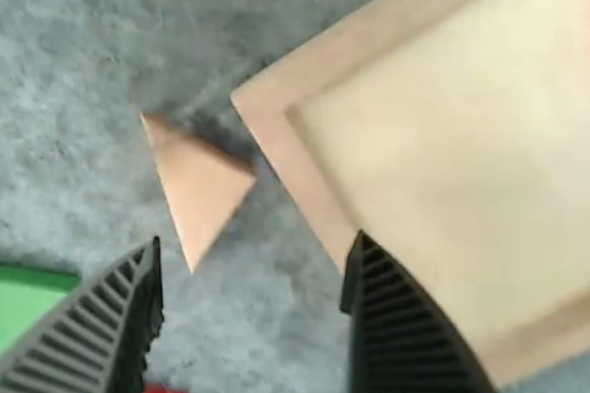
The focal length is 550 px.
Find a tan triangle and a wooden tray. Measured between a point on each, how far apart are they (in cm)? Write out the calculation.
Tan triangle: pixel (197, 186), depth ~ 14.6 cm
Wooden tray: pixel (273, 126), depth ~ 14.4 cm
Offset across the image ~ 2.5 cm
Depth offset = 14.6 - 14.4 = 0.2 cm
Distance = sqrt(offset across the image**2 + depth offset**2) = sqrt(2.5**2 + 0.2**2) = 2.5 cm
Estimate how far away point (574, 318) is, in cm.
16.7
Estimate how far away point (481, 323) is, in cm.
17.1
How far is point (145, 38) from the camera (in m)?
0.14
